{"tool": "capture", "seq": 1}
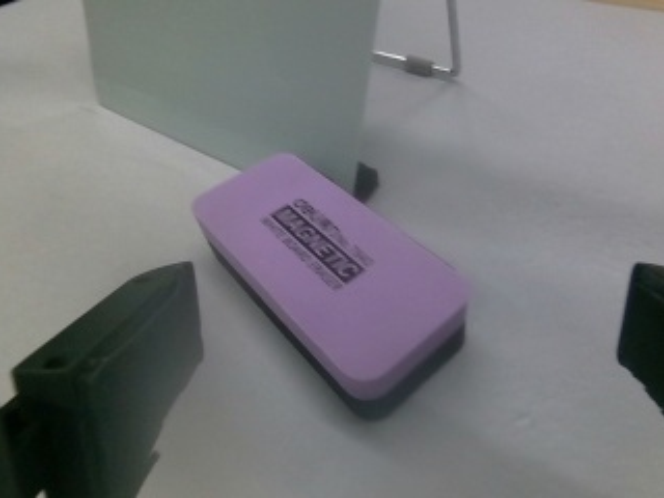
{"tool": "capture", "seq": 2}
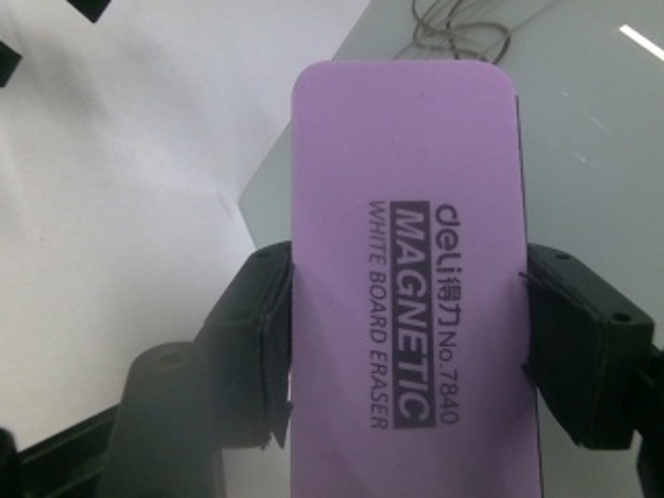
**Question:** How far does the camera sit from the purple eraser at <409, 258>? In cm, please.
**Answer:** 8.1 centimeters

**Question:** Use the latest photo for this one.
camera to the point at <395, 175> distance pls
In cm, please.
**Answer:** 8.3 centimeters

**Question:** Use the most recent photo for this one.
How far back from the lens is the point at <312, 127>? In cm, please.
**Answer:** 8.5 centimeters

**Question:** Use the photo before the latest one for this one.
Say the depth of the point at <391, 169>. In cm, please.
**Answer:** 22.8 centimeters

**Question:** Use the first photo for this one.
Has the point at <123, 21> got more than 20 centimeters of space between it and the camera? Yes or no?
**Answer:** Yes

